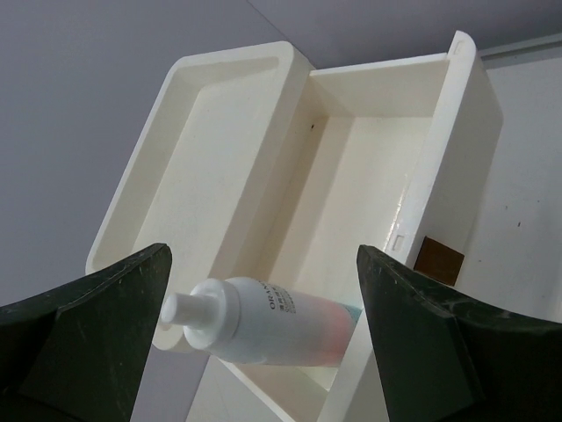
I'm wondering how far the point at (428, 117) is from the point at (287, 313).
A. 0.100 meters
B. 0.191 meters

B.

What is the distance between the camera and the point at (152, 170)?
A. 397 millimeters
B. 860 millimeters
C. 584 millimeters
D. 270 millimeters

A.

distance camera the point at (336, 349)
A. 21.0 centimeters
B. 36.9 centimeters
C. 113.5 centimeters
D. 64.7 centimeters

A.

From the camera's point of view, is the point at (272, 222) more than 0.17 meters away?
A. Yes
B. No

A.

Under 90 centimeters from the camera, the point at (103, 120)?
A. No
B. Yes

B.

